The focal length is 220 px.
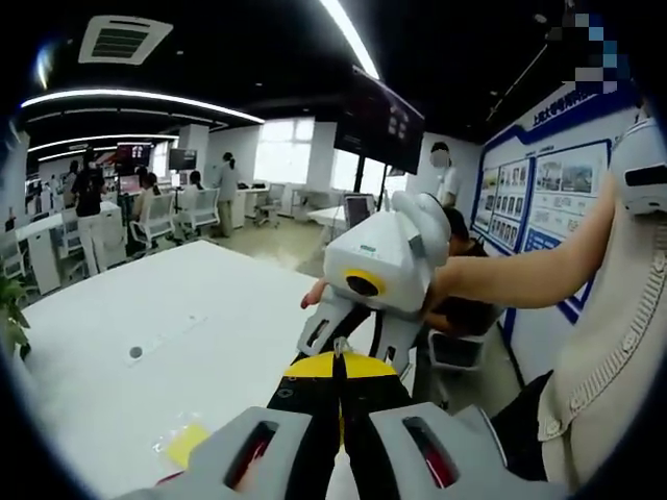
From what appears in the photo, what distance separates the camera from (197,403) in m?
0.282

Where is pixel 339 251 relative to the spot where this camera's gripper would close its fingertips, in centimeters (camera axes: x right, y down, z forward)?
(0.3, -5.0, 0.9)

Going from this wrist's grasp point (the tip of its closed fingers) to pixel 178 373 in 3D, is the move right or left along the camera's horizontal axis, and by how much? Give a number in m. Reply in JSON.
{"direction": "left", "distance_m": 0.343}

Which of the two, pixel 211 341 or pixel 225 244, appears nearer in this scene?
pixel 211 341

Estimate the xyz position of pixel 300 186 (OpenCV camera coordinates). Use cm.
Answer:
(-91.2, -153.9, 519.9)

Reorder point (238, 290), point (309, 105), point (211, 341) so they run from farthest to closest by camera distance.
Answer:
point (309, 105) → point (238, 290) → point (211, 341)

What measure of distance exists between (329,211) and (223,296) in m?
2.058

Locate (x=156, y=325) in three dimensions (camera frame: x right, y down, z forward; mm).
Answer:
(-506, 211, 435)

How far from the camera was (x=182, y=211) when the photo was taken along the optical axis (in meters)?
2.514

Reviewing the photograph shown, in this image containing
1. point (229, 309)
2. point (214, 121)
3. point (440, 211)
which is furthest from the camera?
point (214, 121)

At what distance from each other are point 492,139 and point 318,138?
3.864 meters

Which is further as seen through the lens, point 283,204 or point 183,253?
point 283,204

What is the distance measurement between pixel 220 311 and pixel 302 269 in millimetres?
2245

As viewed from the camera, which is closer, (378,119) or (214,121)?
(378,119)

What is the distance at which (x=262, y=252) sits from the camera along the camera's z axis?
3158 mm

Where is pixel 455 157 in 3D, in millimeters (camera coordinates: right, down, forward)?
(2399, -1877, 3758)

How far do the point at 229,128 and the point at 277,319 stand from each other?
6.758 meters

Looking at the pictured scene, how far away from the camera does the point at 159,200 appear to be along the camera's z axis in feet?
6.425

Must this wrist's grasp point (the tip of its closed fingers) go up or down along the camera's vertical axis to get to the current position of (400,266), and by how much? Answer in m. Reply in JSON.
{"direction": "up", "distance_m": 0.041}

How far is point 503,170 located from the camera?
2376mm

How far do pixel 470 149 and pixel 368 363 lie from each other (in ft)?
16.110

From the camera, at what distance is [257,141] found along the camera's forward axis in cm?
519.7

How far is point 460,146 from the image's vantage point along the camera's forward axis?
3.661 metres

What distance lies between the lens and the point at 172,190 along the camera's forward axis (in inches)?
104.21

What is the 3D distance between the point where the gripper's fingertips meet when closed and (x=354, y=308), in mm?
54

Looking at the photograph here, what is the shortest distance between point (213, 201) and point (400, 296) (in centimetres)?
335.6

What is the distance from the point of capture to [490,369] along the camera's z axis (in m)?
1.308
